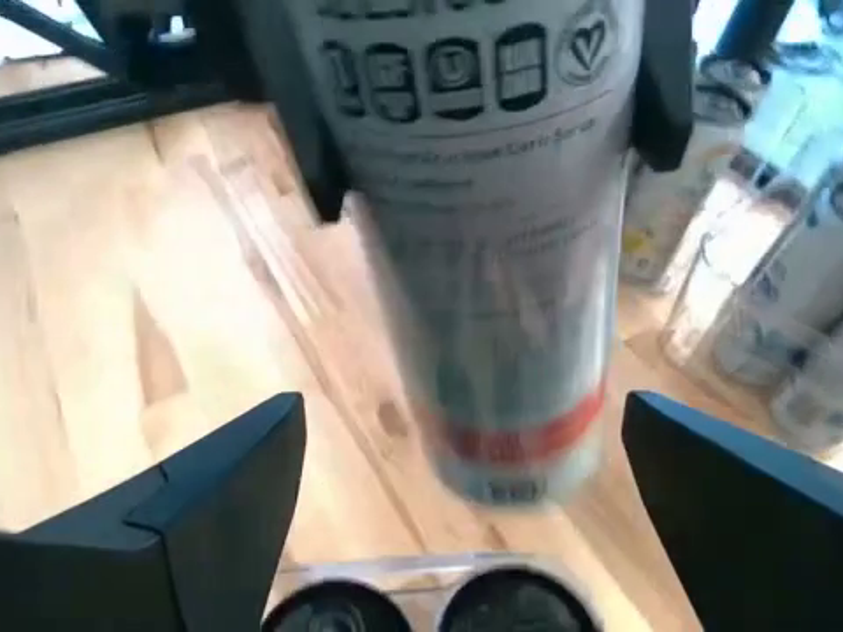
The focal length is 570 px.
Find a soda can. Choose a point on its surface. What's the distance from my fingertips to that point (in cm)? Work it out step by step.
Where the fingertips would meet: pixel (476, 412), depth: about 10.9 cm
Soda can: pixel (666, 195), depth: about 43.2 cm
Ahead = object depth - fingertip depth = 43.2 - 10.9 = 32.3 cm
Right of the fingertips: about 17.7 cm
Down from the fingertips: about -11.0 cm
Distance = sqrt(ahead^2 + right^2 + down^2) = sqrt(32.3^2 + 17.7^2 + (-11.0)^2) = 38.4 cm
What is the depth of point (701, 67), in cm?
41.8
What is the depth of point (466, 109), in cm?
8.1
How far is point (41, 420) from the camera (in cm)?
38.9
